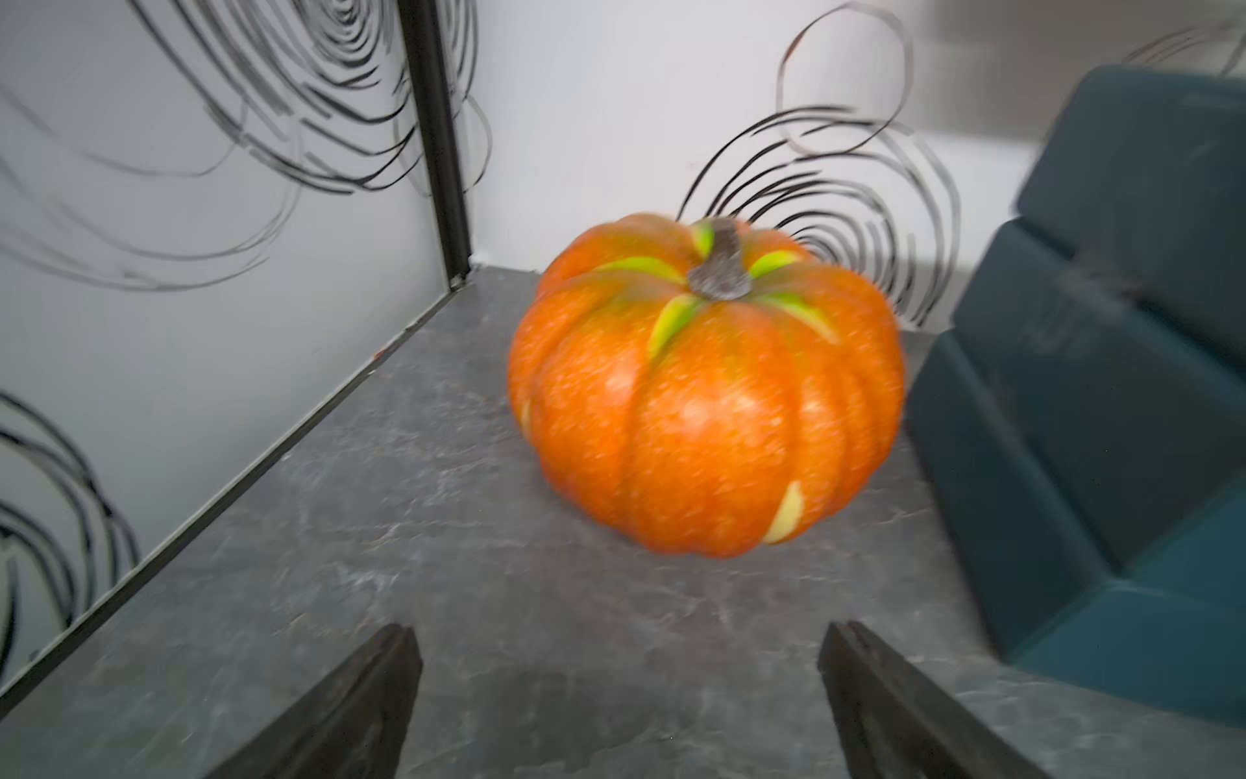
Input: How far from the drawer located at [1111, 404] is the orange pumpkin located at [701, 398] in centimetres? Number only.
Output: 17.2
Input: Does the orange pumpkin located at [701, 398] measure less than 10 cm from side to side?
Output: no
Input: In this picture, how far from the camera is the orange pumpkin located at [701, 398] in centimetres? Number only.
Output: 18.1
